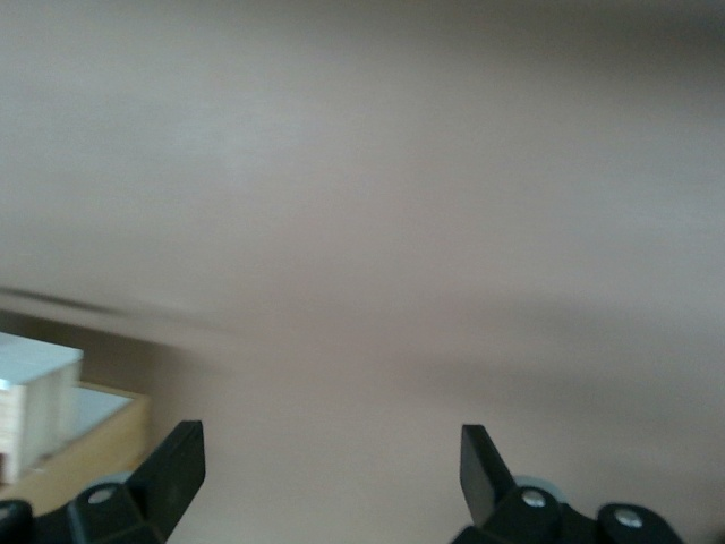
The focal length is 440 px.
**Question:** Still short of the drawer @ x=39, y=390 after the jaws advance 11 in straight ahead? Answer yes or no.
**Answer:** no

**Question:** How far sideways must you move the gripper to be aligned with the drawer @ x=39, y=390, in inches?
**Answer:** 10.9 to the left

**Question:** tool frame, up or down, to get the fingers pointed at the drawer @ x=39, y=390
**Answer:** down

